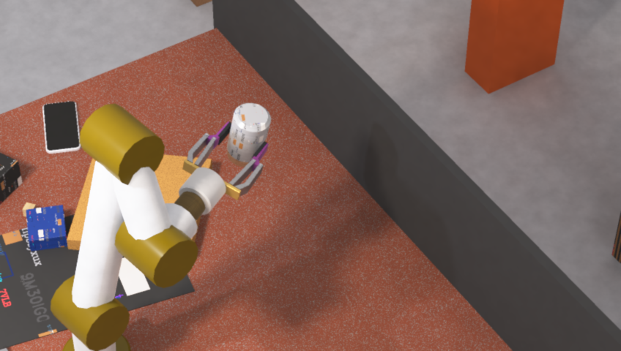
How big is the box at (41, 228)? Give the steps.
True span ≈ 7.2 cm
Edges: (28, 230), (65, 225)
Span in pixels = √((65 − 28)² + (230 − 225)²) = 37 px
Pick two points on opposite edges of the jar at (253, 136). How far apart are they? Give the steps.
True span ≈ 6.3 cm
Edges: (230, 131), (266, 139)
Span in pixels = √((266 − 230)² + (139 − 131)²) = 37 px
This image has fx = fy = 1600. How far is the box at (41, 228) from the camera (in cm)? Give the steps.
Depth = focal length × true span ÷ span in pixels = 1600 × 7.2 ÷ 37 = 311.4 cm
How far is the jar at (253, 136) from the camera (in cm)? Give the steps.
Depth = focal length × true span ÷ span in pixels = 1600 × 6.3 ÷ 37 = 272.4 cm
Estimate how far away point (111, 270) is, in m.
2.676
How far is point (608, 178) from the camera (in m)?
4.473
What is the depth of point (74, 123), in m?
3.292
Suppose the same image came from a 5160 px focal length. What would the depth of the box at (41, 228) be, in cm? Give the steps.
Depth = focal length × true span ÷ span in pixels = 5160 × 7.2 ÷ 37 = 1004.1 cm
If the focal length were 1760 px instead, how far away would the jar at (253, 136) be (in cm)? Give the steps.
Depth = focal length × true span ÷ span in pixels = 1760 × 6.3 ÷ 37 = 299.7 cm
